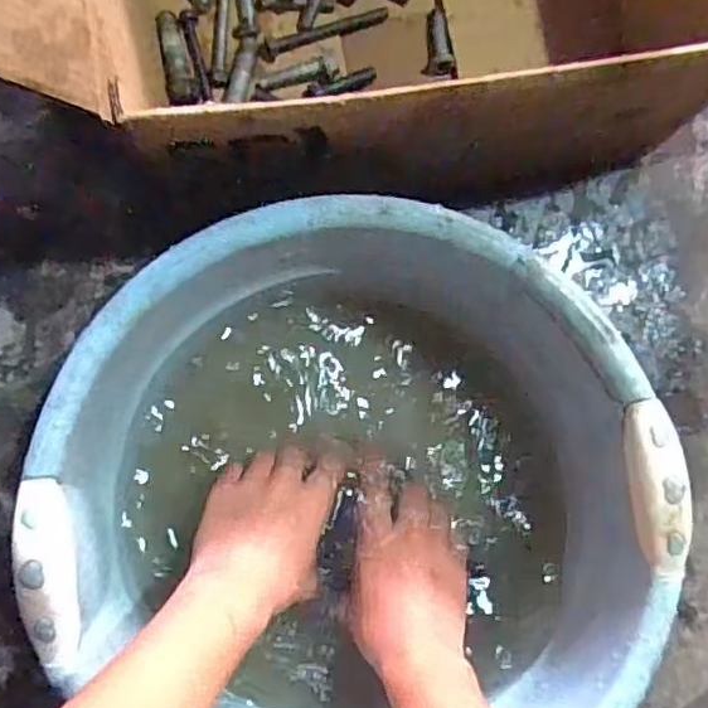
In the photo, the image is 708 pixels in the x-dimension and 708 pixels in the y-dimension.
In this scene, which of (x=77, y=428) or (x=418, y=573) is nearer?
(x=77, y=428)

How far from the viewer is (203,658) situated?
386 millimetres

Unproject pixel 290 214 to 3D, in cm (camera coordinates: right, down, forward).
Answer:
(-3.8, -8.3, 43.8)

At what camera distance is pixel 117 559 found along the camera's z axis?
48.7 cm

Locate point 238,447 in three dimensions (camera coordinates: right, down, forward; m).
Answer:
(-0.084, 0.068, 0.529)

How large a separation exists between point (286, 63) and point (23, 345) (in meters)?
0.31

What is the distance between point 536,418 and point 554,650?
6.28 inches

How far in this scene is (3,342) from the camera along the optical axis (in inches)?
23.12

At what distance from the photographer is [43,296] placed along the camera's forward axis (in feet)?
1.94

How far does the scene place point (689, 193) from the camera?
0.63 m

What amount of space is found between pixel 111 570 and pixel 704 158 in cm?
57.8

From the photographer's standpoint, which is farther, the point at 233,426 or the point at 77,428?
the point at 233,426

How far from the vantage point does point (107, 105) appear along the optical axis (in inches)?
15.71

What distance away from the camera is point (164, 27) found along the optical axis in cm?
59.4

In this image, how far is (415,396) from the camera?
1.796 ft

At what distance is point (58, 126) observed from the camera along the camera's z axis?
589 mm

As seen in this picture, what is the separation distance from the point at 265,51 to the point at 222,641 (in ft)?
1.49

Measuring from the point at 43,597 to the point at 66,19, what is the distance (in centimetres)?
31.1

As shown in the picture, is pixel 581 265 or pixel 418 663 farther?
pixel 581 265

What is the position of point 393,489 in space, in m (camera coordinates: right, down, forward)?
(0.028, 0.097, 0.521)

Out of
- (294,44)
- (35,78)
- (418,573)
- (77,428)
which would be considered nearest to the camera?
(35,78)

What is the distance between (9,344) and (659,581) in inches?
19.89

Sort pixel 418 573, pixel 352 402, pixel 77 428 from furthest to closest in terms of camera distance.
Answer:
pixel 352 402
pixel 418 573
pixel 77 428
